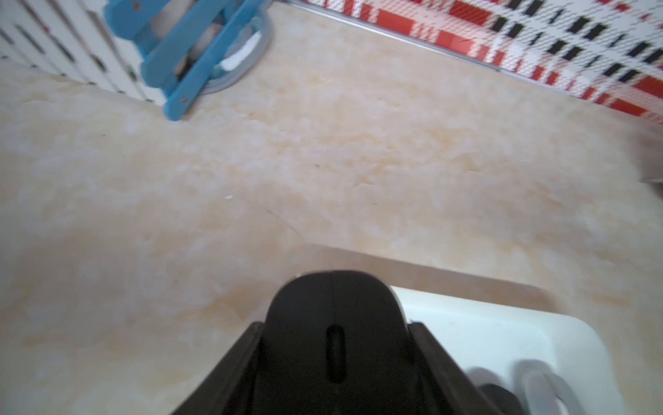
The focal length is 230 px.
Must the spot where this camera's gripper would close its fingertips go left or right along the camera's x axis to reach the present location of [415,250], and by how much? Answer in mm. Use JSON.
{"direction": "right", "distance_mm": 89}

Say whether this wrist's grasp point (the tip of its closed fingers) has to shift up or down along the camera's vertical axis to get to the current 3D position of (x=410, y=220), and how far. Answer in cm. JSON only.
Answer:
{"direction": "up", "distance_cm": 3.4}

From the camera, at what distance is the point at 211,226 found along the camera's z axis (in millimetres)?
226

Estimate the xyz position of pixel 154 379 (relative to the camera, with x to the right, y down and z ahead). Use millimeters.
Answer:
(-136, 125, 177)

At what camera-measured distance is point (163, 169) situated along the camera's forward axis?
238 mm

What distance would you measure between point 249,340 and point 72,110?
0.325 meters

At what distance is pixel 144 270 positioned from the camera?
202 mm

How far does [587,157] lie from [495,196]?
20.5 cm

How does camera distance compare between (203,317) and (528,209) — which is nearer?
(203,317)

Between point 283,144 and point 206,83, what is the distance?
0.114 metres

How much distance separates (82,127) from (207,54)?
0.146m

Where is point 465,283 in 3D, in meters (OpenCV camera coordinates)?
(0.142, 0.078, 0.249)

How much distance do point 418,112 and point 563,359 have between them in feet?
0.998

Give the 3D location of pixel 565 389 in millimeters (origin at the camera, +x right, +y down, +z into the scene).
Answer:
(208, 155, 207)

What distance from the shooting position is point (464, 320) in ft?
0.762

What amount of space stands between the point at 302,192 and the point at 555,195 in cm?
34.4

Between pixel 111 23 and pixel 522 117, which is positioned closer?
pixel 111 23

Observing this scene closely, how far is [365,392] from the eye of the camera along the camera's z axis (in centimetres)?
7.4

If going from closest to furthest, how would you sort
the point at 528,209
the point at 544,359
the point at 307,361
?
the point at 307,361, the point at 544,359, the point at 528,209

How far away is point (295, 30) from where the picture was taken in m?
0.350

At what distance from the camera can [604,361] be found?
0.201 metres

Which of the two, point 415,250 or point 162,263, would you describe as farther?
point 415,250

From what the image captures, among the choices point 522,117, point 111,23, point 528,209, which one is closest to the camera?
point 111,23

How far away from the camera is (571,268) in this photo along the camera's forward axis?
0.917 feet

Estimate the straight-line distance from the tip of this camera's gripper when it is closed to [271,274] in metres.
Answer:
0.137

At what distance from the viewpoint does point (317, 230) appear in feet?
0.796

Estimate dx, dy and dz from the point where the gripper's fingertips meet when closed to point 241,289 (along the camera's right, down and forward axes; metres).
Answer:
(-0.084, 0.021, 0.115)
